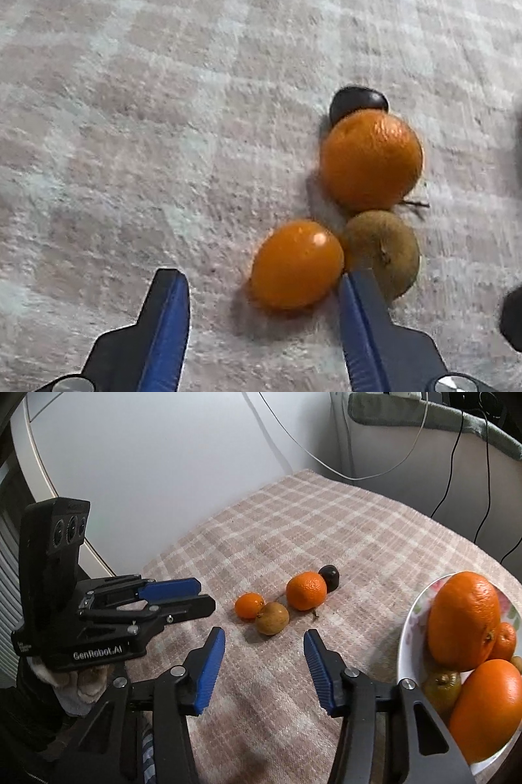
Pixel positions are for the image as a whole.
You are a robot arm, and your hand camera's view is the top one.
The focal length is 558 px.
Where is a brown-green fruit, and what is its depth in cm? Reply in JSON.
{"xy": [383, 252], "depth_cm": 16.4}
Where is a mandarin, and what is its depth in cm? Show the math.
Location: (371, 160)
Edges: (331, 201), (407, 124)
Size in pixels = √((407 − 331)² + (201 − 124)²) = 108 px
Physical size ≈ 3.8 cm
Distance from the camera = focal length × physical size / size in pixels = 558 × 3.8 / 108 = 19.6 cm
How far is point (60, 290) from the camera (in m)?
0.149
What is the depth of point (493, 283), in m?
0.187
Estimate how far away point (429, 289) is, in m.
0.181
